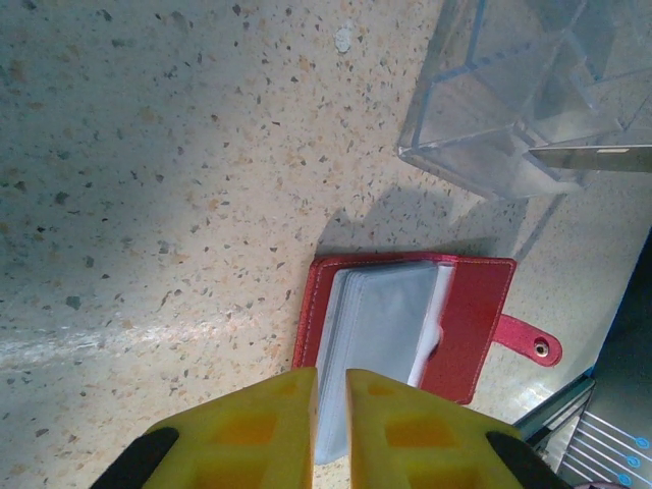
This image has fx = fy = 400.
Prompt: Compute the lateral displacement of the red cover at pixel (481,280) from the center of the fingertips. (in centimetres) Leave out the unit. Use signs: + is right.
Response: 8.9

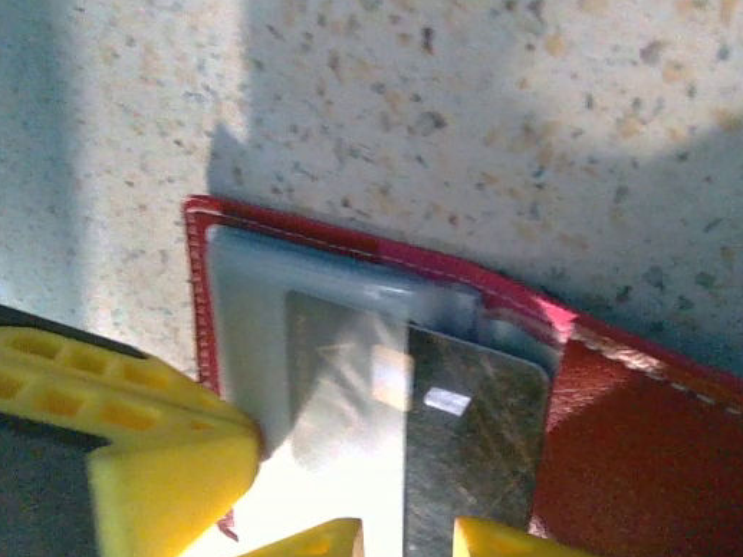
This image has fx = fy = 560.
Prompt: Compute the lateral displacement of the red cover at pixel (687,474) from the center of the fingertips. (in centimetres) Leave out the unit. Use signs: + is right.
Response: 3.5

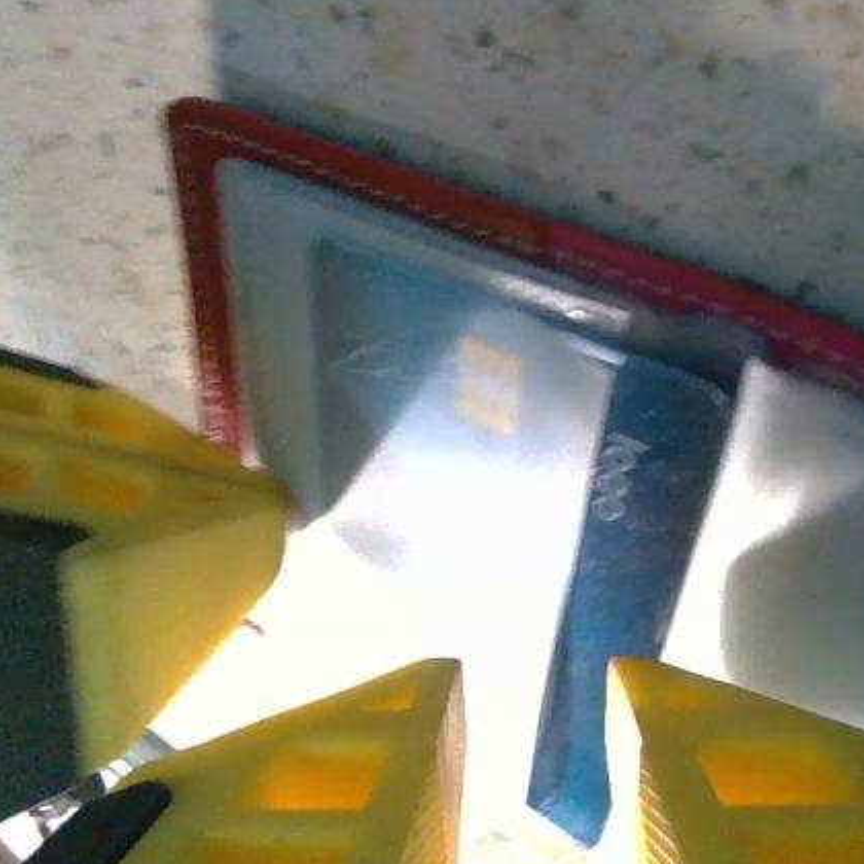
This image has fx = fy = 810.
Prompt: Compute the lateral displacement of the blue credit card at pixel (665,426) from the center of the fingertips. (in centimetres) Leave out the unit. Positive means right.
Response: 1.3

